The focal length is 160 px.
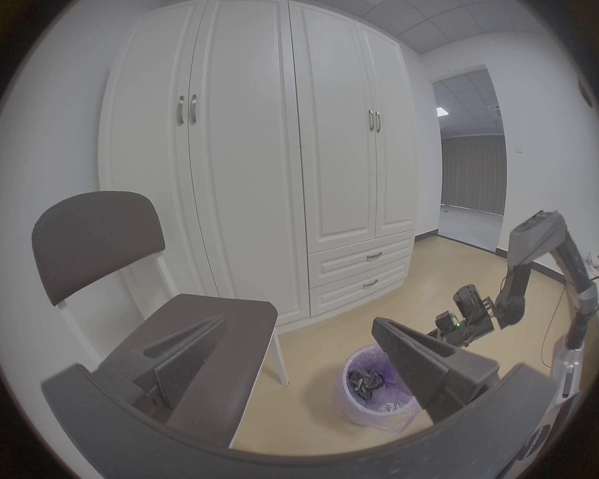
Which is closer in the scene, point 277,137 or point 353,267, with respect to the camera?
point 277,137

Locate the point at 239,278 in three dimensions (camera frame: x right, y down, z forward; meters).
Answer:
(-0.241, 0.158, 0.625)

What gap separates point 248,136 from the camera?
1.617 feet

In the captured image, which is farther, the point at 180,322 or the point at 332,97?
the point at 332,97

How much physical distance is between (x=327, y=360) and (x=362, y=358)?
0.28m

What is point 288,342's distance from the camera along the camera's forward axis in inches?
29.35

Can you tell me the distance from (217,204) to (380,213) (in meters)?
0.77

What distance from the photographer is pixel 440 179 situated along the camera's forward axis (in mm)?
1792

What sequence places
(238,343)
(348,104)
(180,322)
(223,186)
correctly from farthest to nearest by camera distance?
(348,104), (223,186), (180,322), (238,343)

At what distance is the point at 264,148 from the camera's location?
52.5 centimetres

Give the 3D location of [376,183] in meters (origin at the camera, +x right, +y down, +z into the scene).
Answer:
(0.387, -0.284, 0.734)

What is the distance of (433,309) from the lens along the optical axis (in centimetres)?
79.1

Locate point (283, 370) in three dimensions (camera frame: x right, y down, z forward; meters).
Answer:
(-0.056, 0.471, 0.486)

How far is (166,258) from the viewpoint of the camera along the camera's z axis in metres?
0.50

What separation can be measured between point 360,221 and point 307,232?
286mm

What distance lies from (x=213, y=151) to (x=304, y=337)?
0.93 metres

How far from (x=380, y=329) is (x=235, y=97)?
71.3cm

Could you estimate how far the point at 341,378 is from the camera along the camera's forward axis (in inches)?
14.32

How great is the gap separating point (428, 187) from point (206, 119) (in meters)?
2.40

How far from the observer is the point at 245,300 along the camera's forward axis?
432 mm

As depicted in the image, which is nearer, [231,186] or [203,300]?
[203,300]

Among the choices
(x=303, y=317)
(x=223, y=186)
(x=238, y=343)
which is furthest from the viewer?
(x=303, y=317)

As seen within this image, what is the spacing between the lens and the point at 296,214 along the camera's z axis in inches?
25.04
